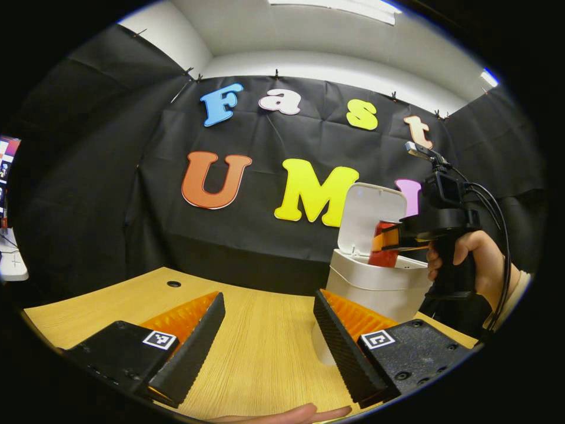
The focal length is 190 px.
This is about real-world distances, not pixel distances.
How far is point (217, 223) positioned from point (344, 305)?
680mm

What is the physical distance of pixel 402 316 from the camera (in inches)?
9.20

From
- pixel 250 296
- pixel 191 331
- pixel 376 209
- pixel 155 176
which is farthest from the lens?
pixel 155 176

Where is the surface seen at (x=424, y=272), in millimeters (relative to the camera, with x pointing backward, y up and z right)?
(-237, -114, 243)

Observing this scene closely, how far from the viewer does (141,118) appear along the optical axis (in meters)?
0.56

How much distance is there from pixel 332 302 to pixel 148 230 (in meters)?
0.84

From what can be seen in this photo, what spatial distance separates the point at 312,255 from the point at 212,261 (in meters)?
0.40

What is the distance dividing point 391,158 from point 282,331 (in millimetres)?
928

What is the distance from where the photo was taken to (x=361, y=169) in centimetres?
77.3

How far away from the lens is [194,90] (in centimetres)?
77.3

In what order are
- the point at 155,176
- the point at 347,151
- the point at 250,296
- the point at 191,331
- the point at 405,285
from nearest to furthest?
the point at 191,331, the point at 405,285, the point at 250,296, the point at 155,176, the point at 347,151

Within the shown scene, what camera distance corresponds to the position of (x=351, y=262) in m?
0.29

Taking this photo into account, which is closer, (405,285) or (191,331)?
(191,331)

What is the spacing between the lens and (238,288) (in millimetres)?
649

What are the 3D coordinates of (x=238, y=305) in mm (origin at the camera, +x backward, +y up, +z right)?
(-506, -331, -134)

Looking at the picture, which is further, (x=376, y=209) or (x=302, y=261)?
(x=302, y=261)

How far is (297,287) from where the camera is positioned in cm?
69.0

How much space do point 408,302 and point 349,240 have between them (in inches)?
8.93

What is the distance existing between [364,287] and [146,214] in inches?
33.55

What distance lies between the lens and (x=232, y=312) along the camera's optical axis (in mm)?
453

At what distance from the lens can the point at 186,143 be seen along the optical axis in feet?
2.46

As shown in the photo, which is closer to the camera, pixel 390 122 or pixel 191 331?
pixel 191 331

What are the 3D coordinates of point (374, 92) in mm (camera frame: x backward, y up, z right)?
(-817, 820, 564)
